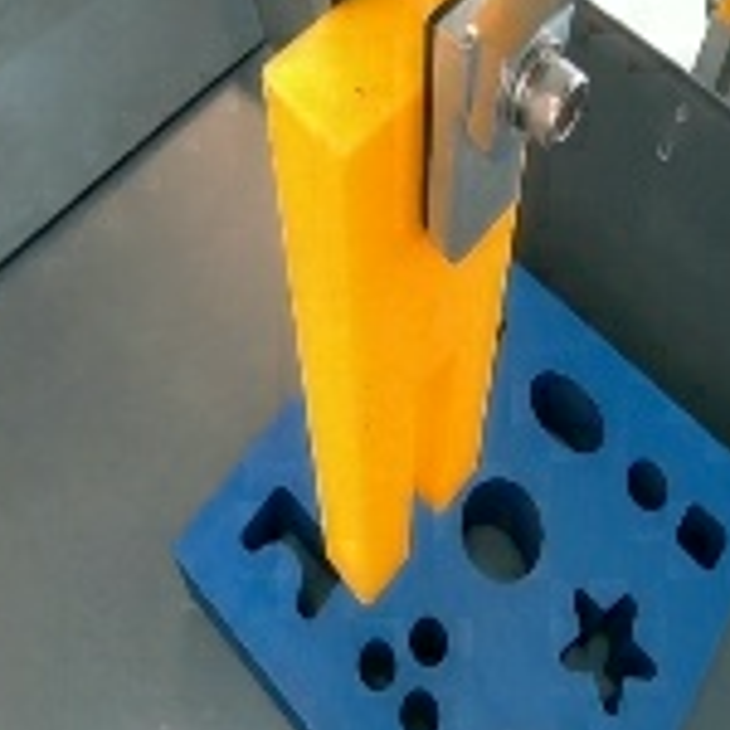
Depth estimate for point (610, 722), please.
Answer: Its depth is about 0.36 m.
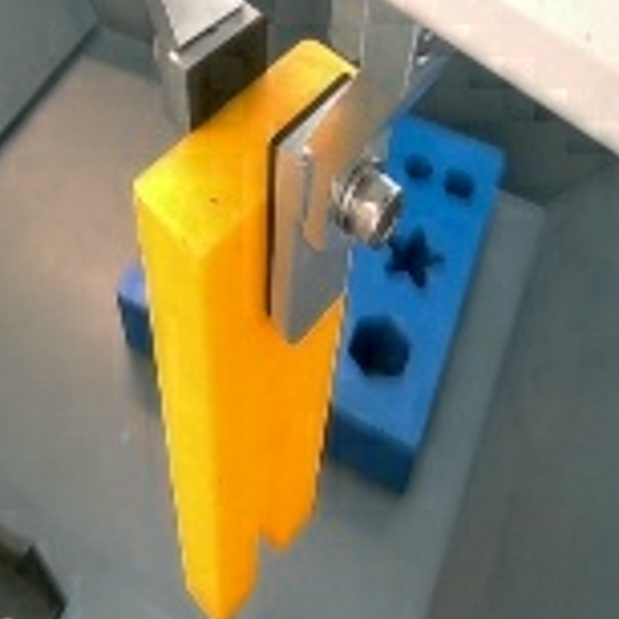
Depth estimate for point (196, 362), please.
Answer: Its depth is about 0.15 m.
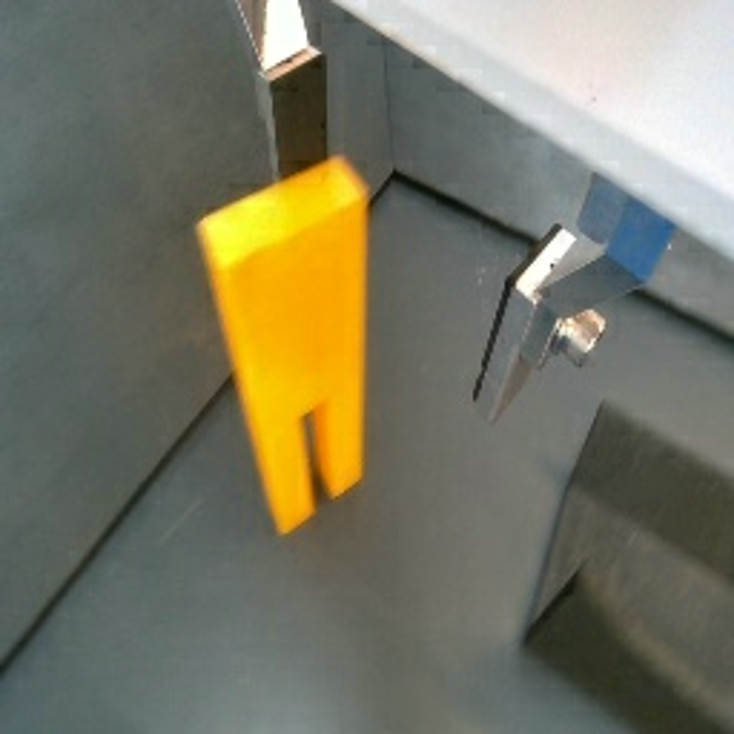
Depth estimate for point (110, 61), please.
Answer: Its depth is about 0.26 m.
